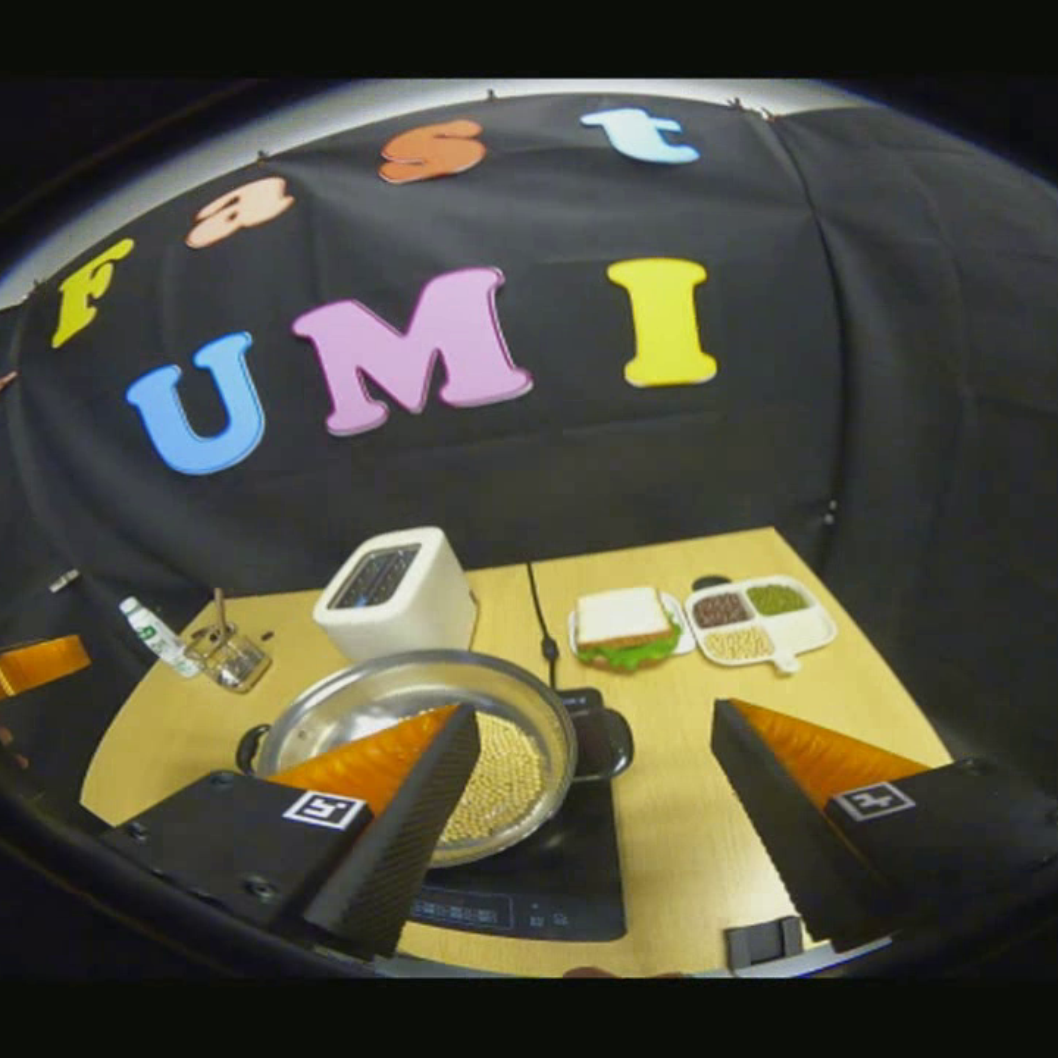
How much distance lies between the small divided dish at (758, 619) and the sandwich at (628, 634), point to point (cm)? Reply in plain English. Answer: A string stretched from the small divided dish at (758, 619) to the sandwich at (628, 634) would measure 14.5 cm.
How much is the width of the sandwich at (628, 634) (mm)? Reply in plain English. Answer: A grasp on the sandwich at (628, 634) requires a jaw opening of about 103 mm.
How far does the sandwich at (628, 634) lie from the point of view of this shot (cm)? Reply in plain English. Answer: The sandwich at (628, 634) has a depth from the camera of 43.2 cm.
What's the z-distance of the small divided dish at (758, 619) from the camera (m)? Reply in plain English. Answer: From where the picture was taken, the small divided dish at (758, 619) is about 0.450 m away.
